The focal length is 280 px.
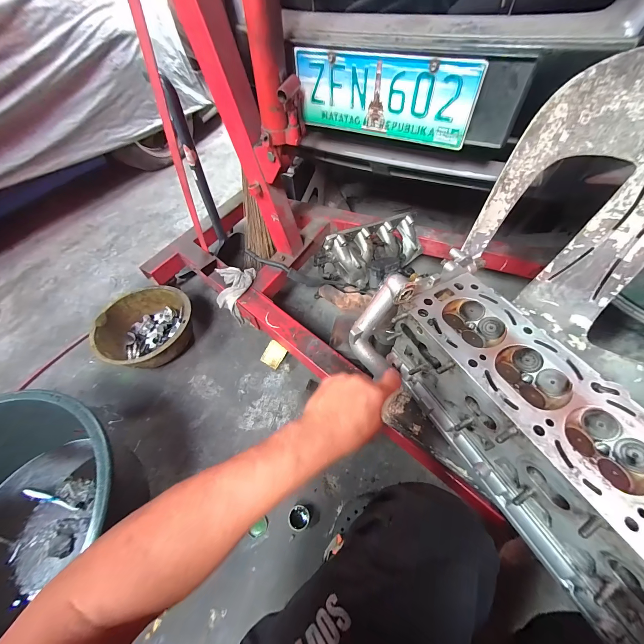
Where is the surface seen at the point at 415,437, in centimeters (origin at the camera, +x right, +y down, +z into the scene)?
(14.9, 18.5, 45.0)

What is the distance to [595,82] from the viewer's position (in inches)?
14.31

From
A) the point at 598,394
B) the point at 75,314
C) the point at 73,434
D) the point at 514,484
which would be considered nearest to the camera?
the point at 598,394

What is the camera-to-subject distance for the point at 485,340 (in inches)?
15.08

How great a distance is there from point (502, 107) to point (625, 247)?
1.030 feet

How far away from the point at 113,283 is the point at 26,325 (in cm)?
35.9

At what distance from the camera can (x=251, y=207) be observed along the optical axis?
101.9 centimetres

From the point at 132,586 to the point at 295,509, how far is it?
0.582 m

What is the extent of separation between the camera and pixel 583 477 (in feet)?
0.896

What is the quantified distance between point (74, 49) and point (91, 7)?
192 millimetres

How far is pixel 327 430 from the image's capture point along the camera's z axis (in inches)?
11.81

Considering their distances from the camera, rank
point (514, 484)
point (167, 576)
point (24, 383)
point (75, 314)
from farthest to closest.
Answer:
point (75, 314)
point (24, 383)
point (514, 484)
point (167, 576)

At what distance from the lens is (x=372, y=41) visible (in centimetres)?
53.7

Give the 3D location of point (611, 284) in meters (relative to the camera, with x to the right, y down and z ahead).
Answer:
(0.492, -0.063, 0.479)

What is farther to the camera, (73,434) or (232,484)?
(73,434)

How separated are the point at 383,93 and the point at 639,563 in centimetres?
76.2

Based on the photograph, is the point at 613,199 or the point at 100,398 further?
the point at 100,398

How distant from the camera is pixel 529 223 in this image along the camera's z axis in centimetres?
105.2

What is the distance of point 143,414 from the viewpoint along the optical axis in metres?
0.908

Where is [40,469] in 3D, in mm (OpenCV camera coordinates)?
(-871, 457, 873)

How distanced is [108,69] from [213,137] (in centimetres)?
65.8

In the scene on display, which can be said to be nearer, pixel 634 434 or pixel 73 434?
pixel 634 434

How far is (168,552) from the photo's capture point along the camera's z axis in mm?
224
